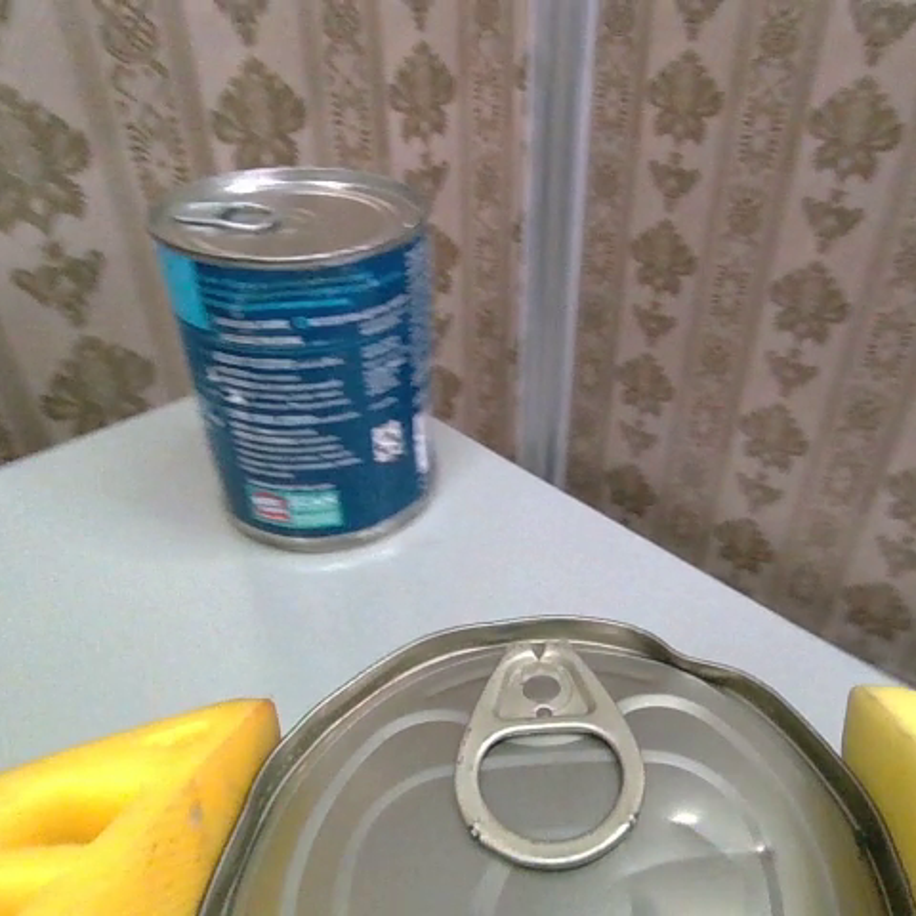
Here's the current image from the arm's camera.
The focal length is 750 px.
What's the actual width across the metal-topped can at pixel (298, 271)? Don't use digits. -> Three inches
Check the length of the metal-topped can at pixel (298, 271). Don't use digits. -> Five inches
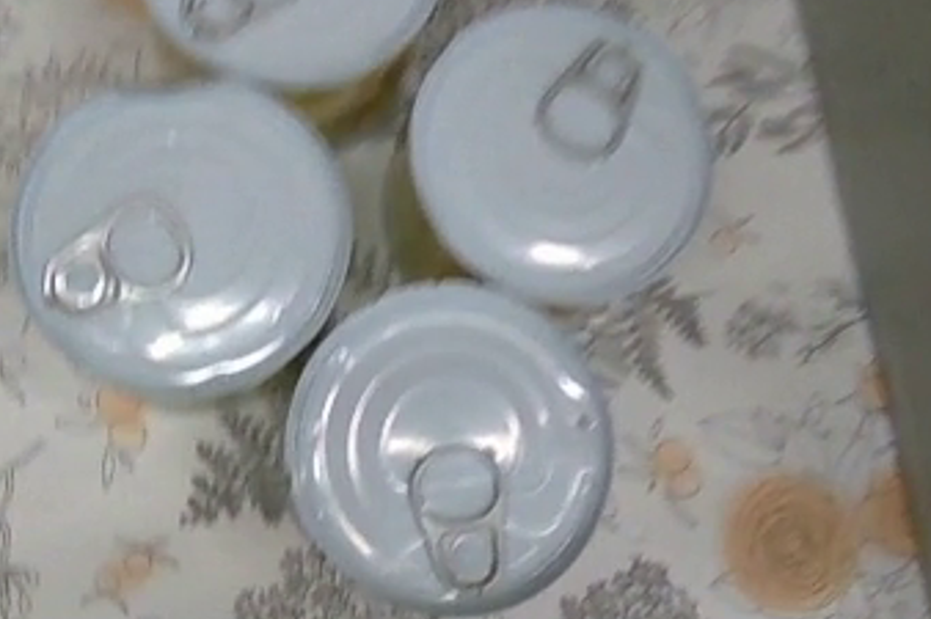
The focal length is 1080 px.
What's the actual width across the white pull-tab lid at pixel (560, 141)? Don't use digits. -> Three inches
